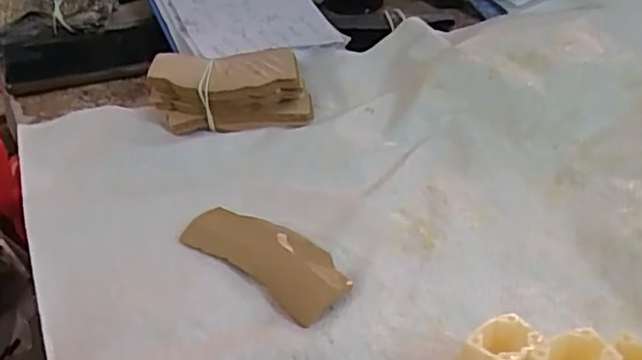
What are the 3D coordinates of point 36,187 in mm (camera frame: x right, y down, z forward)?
(-196, 5, 423)

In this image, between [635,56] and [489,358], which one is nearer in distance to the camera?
[489,358]

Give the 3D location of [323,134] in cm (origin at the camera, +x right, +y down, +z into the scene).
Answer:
(0.2, -3.5, 47.1)

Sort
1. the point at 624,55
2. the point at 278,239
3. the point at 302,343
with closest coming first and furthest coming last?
1. the point at 302,343
2. the point at 278,239
3. the point at 624,55

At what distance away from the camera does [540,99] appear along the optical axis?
481 mm

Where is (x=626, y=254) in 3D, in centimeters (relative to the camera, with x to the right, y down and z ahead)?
(18.5, 4.5, 37.1)

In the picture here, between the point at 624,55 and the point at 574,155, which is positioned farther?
the point at 624,55

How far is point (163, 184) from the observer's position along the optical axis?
1.403 feet

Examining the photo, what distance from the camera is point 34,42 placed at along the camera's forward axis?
59.8 centimetres

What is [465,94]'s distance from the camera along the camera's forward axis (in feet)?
1.600

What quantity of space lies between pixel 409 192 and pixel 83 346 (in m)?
0.222

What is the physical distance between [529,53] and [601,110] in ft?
0.258

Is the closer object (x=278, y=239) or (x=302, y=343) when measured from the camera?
(x=302, y=343)

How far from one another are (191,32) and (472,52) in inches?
9.78

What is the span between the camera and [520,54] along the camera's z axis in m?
0.510

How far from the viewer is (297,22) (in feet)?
1.864

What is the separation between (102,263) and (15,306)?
0.991m

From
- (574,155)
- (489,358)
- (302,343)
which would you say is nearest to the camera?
(489,358)

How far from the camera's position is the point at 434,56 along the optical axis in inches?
20.59

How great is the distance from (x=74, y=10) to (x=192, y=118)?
21.5cm

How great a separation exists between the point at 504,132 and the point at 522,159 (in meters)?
0.029

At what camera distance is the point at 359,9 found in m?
0.658

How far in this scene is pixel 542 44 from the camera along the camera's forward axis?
1.704 ft
